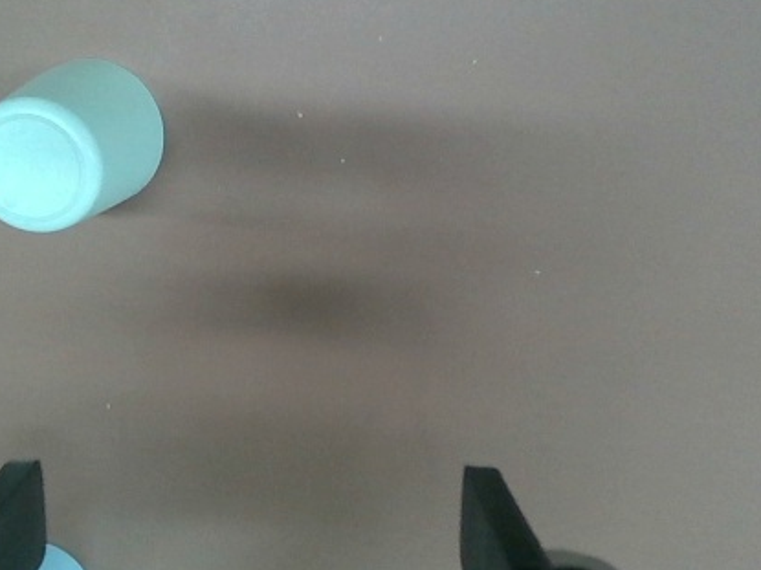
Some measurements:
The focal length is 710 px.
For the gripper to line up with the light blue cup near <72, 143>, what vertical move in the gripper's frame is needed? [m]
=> Up 0.078 metres
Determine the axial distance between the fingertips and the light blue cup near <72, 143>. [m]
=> ~0.128 metres
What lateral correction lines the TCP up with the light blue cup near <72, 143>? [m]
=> Left 0.081 metres
